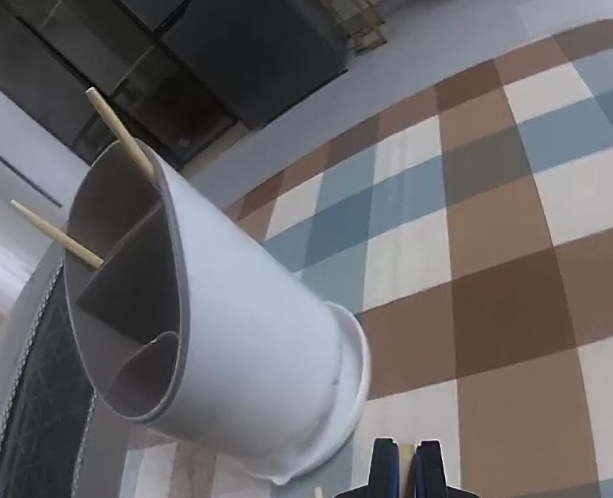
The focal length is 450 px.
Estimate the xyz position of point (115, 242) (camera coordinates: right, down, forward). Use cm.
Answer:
(-11.1, -0.8, 24.8)

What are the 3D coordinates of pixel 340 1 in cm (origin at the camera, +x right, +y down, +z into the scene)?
(9.5, -117.8, 192.8)

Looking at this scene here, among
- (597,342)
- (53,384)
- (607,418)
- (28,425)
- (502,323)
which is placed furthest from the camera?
(53,384)

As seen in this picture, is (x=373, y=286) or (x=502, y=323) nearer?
(x=502, y=323)

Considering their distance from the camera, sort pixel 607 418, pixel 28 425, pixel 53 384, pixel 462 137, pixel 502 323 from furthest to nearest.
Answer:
pixel 53 384 → pixel 28 425 → pixel 462 137 → pixel 502 323 → pixel 607 418

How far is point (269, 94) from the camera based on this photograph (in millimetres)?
1827

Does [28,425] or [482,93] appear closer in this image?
[482,93]

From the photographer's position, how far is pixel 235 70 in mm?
1746

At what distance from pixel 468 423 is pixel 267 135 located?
1.735 metres

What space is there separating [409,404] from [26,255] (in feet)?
9.402

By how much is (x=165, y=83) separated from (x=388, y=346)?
1.962 m

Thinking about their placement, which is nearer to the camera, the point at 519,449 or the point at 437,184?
the point at 519,449

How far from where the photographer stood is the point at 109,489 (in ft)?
2.423

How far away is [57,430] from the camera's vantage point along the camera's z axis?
73.5cm

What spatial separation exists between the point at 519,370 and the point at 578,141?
0.164 metres

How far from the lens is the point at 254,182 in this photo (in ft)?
5.196

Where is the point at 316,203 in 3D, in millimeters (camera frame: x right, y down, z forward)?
(8, -42, 420)

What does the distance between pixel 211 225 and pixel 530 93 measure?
0.270m

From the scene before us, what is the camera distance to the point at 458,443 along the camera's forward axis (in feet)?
0.620

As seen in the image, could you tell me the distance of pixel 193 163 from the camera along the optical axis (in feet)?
7.177

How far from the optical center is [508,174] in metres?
0.277

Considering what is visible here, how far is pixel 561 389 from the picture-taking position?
0.170 metres

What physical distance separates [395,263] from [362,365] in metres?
0.084
